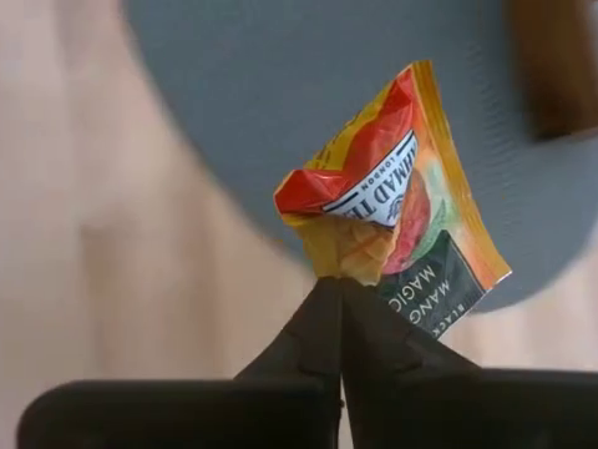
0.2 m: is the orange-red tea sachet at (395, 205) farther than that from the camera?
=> No.
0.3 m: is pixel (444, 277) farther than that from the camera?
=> No.
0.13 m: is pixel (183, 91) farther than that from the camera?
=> Yes.
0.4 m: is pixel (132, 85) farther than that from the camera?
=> No.
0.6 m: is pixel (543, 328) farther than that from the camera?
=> No.
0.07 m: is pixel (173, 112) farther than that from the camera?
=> Yes.
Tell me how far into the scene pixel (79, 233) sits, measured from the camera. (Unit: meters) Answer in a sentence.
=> The camera is separated from pixel (79, 233) by 0.149 m.
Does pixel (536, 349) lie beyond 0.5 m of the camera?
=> No.
